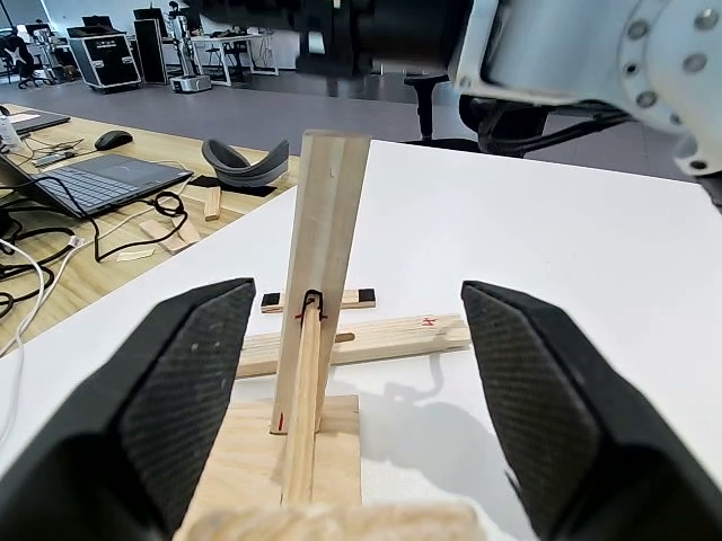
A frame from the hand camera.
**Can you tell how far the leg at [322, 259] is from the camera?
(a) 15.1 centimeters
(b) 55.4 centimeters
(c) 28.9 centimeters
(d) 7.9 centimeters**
a

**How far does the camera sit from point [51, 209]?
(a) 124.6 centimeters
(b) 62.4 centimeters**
b

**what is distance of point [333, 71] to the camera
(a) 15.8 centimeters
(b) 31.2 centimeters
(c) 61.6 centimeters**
a

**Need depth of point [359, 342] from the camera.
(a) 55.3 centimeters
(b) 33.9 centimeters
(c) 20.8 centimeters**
b

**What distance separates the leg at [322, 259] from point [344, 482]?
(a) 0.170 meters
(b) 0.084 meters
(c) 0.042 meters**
a

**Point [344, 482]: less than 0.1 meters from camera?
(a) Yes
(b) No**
b

